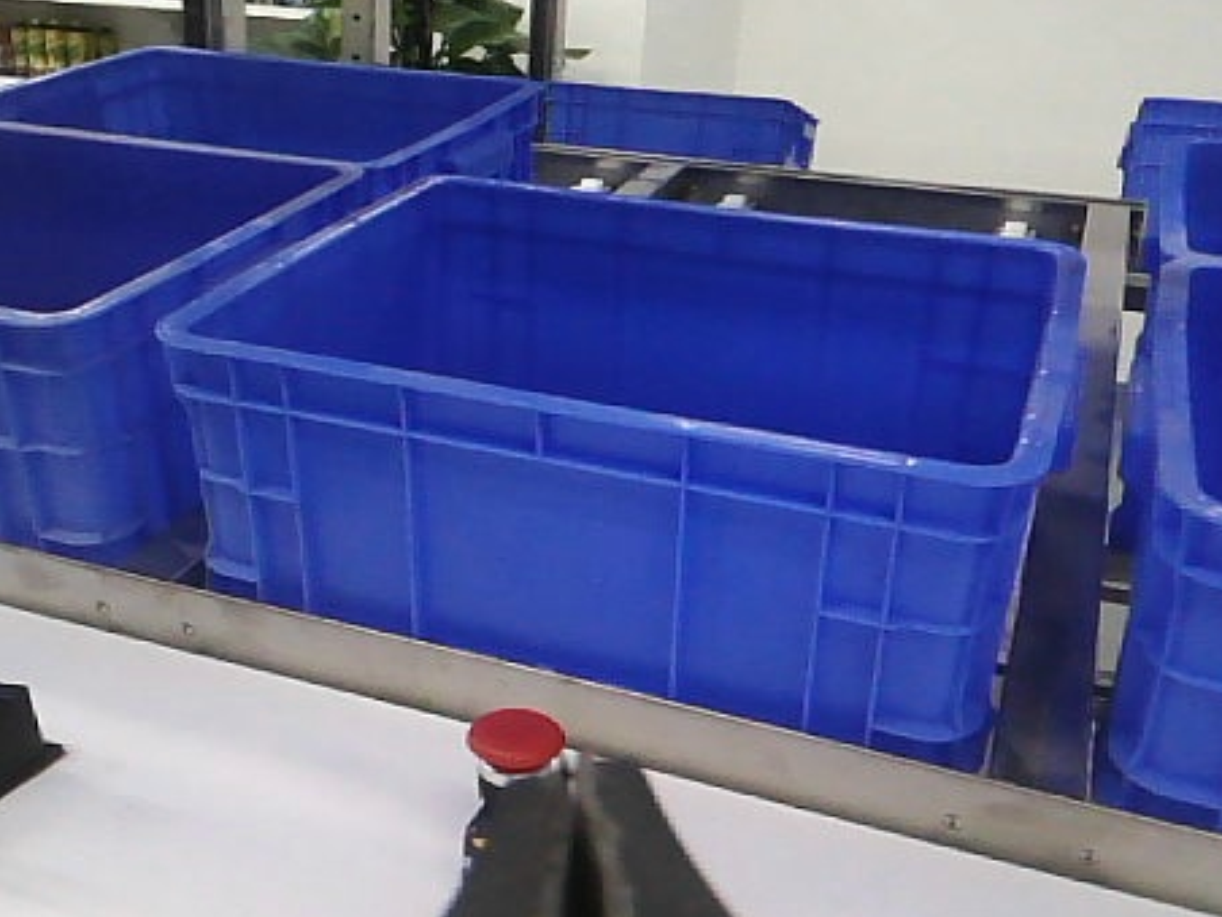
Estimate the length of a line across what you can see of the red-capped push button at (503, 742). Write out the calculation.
Actual size ≈ 3.7 cm
Opposite edges: (469, 742), (563, 742)
Apparent size = 563 - 469 = 94 px
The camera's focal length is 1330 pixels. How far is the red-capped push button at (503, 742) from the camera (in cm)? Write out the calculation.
Depth = focal length * actual size / apparent size = 1330 * 3.7 / 94 = 52.4 cm
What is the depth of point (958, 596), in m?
0.562
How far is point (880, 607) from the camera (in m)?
0.578
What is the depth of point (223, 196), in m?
0.971
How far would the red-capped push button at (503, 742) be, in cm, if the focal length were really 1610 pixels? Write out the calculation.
Depth = focal length * actual size / apparent size = 1610 * 3.7 / 94 = 63.4 cm
